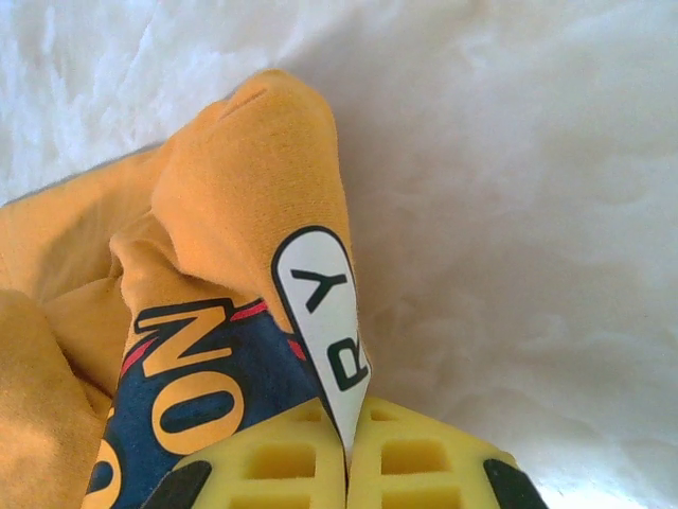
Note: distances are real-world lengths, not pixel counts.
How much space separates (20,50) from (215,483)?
0.311m

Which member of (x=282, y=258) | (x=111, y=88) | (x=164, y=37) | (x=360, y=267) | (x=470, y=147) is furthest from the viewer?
(x=111, y=88)

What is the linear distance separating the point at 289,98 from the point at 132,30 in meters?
0.143

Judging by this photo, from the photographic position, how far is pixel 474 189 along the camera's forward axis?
0.111m

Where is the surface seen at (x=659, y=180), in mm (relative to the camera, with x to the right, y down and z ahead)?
(70, -17, 90)

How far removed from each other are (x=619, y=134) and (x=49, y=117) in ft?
0.927

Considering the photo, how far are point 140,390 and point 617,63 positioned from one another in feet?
0.448

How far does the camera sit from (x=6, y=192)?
283 mm

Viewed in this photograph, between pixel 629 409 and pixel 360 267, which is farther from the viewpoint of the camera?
pixel 360 267

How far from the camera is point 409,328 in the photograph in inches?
4.90

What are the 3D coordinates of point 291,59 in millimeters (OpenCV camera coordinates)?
(-16, -68, 142)

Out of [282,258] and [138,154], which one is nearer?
[282,258]

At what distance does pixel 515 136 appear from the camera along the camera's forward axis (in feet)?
0.344

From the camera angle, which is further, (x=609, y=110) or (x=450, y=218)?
(x=450, y=218)

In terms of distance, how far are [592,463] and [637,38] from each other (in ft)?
0.322

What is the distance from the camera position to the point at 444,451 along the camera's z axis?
6.9 cm

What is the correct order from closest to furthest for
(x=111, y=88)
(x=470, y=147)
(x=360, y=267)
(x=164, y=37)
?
1. (x=470, y=147)
2. (x=360, y=267)
3. (x=164, y=37)
4. (x=111, y=88)

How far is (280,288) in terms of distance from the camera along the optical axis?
3.02 inches

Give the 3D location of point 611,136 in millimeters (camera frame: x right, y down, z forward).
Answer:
(62, -28, 94)

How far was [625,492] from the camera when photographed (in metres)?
0.097

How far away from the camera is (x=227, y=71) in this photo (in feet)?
0.523

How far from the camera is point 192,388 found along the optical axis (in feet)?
0.336

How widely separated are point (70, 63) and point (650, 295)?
27.9 cm
